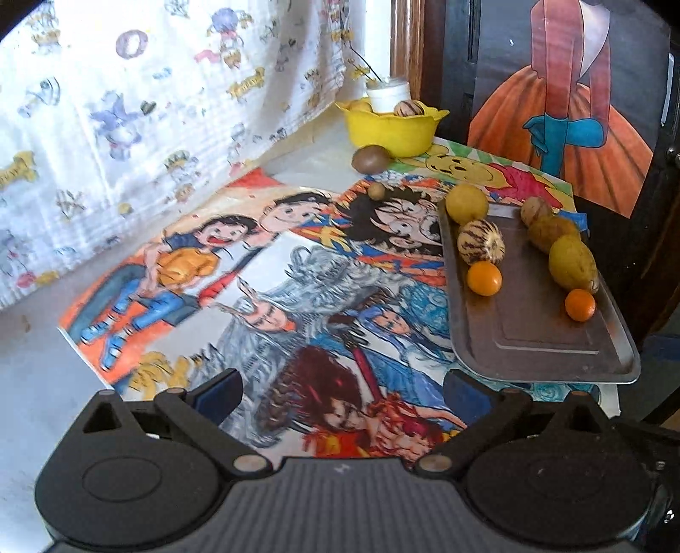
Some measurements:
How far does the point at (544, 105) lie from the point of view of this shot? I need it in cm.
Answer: 61.9 centimeters
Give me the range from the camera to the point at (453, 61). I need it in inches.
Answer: 26.3 inches
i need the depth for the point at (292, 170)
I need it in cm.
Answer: 51.7 centimeters
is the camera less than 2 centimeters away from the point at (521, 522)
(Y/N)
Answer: N
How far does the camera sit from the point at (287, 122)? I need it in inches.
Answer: 17.6 inches
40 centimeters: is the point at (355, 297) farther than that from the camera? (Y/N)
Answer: N
